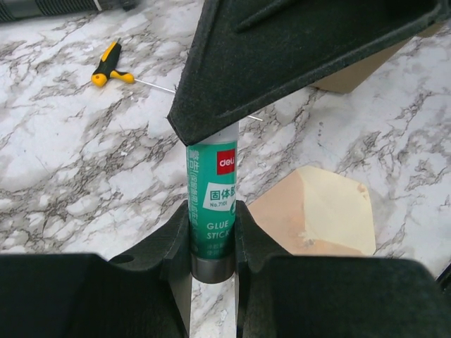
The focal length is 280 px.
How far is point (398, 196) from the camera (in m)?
0.42
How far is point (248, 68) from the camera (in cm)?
8.4
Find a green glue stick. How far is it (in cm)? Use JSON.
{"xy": [212, 158], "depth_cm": 10.7}
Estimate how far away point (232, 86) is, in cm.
8.6
